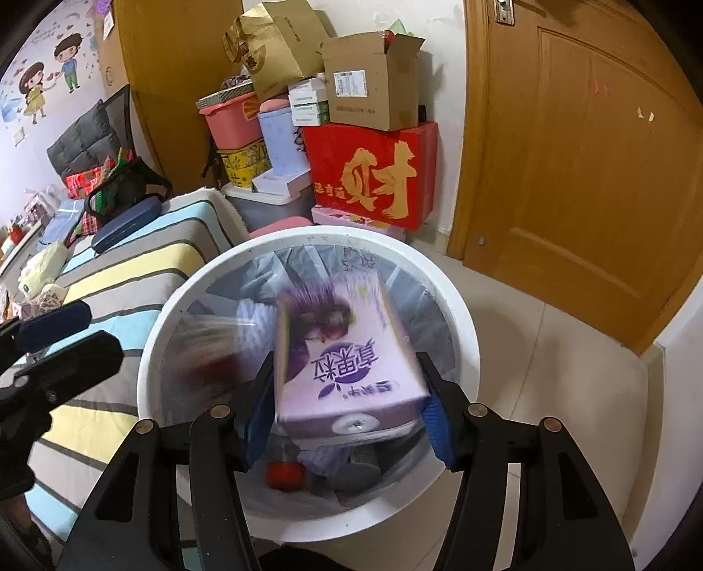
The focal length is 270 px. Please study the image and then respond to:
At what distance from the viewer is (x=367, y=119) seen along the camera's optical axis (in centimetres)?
57.8

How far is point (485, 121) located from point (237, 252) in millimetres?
669

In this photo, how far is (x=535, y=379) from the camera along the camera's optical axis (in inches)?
22.61

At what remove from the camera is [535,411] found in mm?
516

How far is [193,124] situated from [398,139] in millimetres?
810

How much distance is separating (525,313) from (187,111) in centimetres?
140.8

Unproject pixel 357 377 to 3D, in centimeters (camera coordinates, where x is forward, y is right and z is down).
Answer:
(9.5, 0.4, 3.2)

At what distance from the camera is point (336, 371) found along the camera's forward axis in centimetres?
9.7

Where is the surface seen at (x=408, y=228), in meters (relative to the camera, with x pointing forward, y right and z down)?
(0.779, 0.190, -0.187)

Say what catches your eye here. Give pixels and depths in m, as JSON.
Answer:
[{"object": "white bin", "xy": [466, 316], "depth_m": 0.153}]

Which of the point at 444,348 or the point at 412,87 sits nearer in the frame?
the point at 444,348

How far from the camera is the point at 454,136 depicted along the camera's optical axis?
2.066 feet

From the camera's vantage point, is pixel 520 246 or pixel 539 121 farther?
pixel 520 246

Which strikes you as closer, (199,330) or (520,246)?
(199,330)

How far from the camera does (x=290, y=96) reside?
2.104 feet

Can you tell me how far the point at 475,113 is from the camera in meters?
0.52

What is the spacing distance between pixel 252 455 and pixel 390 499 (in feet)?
0.23

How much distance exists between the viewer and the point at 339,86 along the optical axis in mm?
562
